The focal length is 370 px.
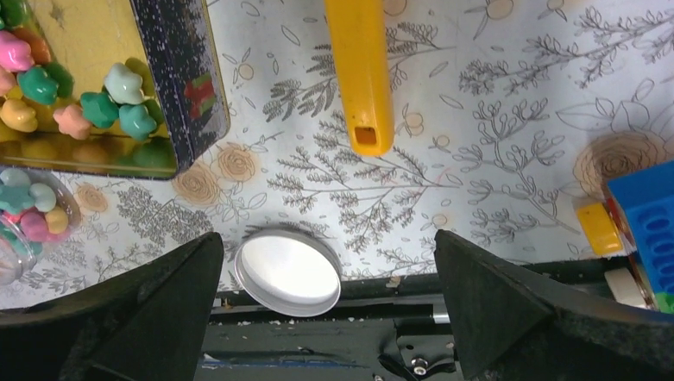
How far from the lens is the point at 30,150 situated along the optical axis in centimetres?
23.9

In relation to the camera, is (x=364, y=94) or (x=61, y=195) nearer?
(x=364, y=94)

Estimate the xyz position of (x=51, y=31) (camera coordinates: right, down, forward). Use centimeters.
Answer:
(-17.4, -9.7, 22.2)

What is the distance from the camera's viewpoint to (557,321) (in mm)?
70

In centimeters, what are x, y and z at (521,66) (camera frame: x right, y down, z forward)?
(8.9, -6.0, 18.2)

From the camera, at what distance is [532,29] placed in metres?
0.172

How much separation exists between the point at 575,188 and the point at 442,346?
0.515ft

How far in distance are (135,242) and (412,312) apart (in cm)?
24.3

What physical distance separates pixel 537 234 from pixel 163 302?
21.4 centimetres

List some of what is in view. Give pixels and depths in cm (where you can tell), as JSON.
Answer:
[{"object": "candies", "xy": [98, 108], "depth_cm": 22.5}, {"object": "clear jar", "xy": [5, 215]}, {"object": "lid", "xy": [288, 271], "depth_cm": 29.4}, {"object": "yellow scoop", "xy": [359, 60], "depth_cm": 16.5}]

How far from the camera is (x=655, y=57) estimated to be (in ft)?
0.551

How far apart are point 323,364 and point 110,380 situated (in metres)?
0.309

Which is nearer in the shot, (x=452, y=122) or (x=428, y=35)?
(x=428, y=35)

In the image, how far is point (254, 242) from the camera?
0.936 feet

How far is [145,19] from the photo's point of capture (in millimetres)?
156

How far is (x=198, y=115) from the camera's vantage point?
0.199 meters

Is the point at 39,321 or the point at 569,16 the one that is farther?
the point at 569,16

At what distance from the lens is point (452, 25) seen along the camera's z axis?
0.179m
